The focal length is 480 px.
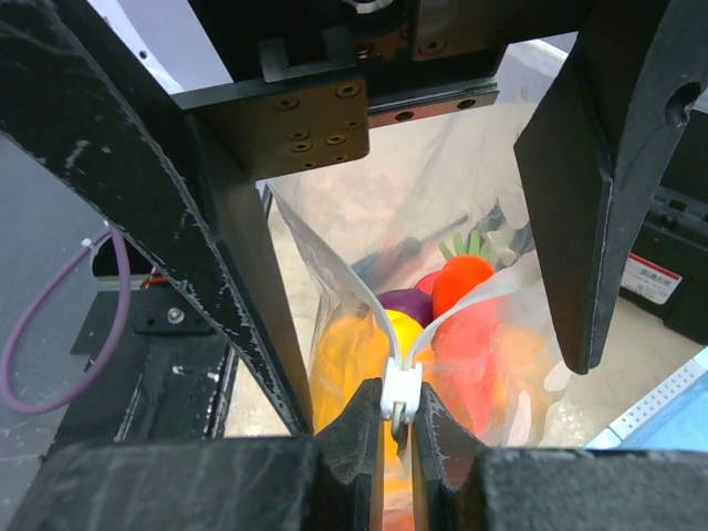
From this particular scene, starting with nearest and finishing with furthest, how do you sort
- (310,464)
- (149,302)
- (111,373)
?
1. (310,464)
2. (111,373)
3. (149,302)

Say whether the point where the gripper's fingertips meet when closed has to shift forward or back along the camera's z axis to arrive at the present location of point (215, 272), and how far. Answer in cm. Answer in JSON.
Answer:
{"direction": "back", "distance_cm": 4.2}

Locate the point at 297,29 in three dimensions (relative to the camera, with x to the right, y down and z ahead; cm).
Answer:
(-1.2, -5.0, 10.3)

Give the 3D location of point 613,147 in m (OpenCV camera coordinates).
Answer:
(0.055, -0.025, 0.096)

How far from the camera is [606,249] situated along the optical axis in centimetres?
10.9

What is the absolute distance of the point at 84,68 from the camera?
70mm

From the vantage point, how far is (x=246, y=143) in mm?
121

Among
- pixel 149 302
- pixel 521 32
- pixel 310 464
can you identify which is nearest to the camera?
pixel 310 464

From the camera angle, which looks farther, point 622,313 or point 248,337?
point 622,313

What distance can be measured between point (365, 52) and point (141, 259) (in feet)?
1.37

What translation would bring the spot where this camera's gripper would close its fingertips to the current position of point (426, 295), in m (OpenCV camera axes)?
(0.030, -0.019, 0.142)

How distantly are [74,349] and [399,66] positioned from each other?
40.7 centimetres

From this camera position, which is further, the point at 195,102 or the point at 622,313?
the point at 622,313

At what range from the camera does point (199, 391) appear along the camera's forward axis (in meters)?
0.39

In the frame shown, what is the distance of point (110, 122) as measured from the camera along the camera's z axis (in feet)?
0.26

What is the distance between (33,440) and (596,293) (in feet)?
1.34

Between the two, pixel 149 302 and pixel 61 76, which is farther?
pixel 149 302

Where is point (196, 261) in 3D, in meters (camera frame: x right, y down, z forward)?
(-0.031, -0.001, 0.101)

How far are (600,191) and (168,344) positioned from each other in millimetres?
391

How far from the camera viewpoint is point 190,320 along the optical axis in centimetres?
43.0

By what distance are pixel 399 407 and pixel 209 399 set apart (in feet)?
1.00

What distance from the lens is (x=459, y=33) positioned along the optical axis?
0.10 meters

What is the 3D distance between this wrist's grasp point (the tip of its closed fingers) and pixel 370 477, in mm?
72

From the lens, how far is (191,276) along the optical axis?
0.10 metres

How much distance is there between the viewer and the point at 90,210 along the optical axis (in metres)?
0.54

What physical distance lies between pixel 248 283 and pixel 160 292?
14.76 inches

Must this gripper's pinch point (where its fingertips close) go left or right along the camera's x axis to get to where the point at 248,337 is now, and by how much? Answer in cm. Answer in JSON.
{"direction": "left", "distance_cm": 3.8}
